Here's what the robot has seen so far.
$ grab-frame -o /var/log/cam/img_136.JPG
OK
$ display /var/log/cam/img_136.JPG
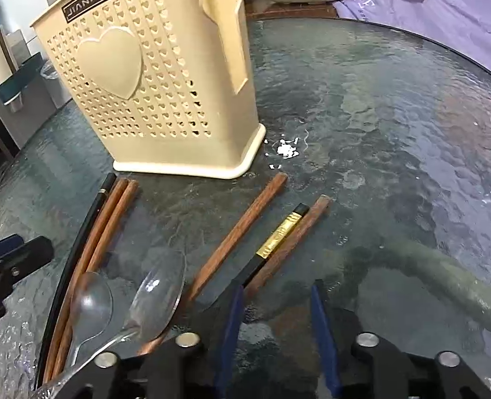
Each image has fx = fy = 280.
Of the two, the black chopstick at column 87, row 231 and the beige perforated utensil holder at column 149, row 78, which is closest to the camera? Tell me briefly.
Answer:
the beige perforated utensil holder
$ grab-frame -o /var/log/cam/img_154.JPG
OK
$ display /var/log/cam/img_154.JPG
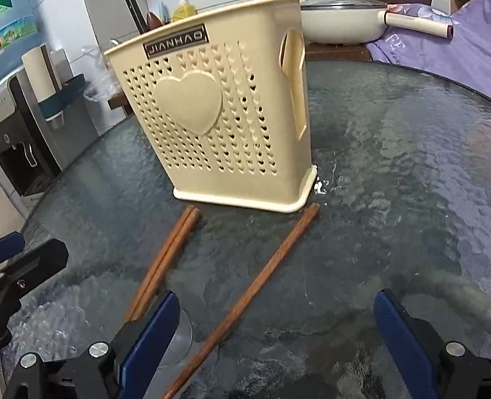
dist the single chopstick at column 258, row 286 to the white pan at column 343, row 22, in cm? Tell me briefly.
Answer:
Roughly 67.2 cm in a straight line.
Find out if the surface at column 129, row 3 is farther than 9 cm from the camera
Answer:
Yes
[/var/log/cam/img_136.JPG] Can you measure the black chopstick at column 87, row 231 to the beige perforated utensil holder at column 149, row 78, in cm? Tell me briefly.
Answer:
Roughly 12.2 cm.
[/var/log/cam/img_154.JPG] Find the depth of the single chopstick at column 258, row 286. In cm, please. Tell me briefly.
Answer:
It's about 17.0 cm away.
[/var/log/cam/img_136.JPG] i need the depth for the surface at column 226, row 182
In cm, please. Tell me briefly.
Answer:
Approximately 19.2 cm.
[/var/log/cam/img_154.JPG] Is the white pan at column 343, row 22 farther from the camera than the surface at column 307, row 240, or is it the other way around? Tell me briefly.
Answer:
The white pan at column 343, row 22 is further away.
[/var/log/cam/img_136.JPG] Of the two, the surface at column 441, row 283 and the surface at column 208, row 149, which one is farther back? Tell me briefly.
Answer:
My answer is the surface at column 208, row 149.
